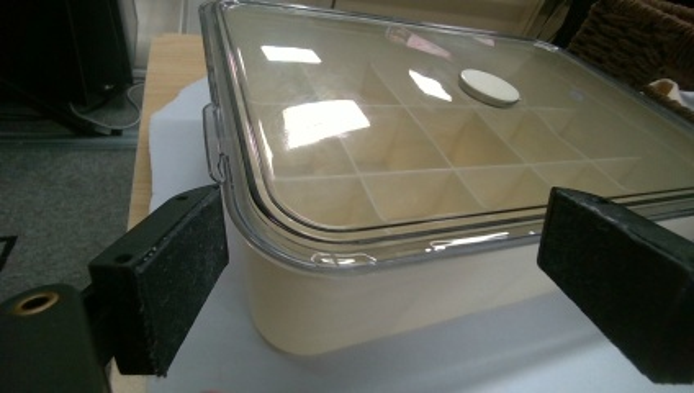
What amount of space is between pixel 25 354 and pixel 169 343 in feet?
0.080

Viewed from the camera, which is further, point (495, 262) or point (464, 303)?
point (464, 303)

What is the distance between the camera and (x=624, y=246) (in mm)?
71

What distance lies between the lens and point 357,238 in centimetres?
10.6

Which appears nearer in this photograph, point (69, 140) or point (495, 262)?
point (495, 262)

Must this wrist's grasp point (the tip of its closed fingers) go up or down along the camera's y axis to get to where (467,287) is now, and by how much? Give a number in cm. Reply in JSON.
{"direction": "down", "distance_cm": 3.8}

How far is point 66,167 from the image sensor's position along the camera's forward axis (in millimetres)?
1016

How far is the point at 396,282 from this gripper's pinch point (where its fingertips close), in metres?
0.033

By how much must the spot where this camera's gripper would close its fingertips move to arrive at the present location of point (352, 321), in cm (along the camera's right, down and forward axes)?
(-0.7, 4.8, 2.9)

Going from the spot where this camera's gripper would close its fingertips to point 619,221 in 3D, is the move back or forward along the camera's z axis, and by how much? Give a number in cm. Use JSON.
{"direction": "back", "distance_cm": 3.8}

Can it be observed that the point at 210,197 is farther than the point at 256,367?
No

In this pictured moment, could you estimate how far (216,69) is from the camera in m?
0.168

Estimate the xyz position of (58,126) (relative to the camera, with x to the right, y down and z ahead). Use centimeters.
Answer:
(-90.8, -22.0, 111.0)

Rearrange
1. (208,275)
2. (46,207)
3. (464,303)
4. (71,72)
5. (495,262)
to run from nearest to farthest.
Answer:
(208,275) → (495,262) → (464,303) → (46,207) → (71,72)

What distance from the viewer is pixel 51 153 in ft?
3.411

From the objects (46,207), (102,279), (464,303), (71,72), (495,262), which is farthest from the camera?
(71,72)

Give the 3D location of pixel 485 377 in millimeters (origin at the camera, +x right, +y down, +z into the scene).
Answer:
(66, 86, 167)

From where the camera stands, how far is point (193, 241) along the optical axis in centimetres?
7.8

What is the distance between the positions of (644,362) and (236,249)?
16.7 cm

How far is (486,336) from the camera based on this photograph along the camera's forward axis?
0.602 feet

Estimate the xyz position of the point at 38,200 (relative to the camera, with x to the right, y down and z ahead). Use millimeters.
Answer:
(-806, 10, 923)

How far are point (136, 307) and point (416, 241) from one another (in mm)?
76

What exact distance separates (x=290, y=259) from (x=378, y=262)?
0.99 inches

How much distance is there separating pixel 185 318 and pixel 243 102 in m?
0.098

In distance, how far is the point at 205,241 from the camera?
8.4 cm

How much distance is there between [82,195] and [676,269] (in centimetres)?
119.1

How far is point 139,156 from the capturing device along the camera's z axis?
246 millimetres
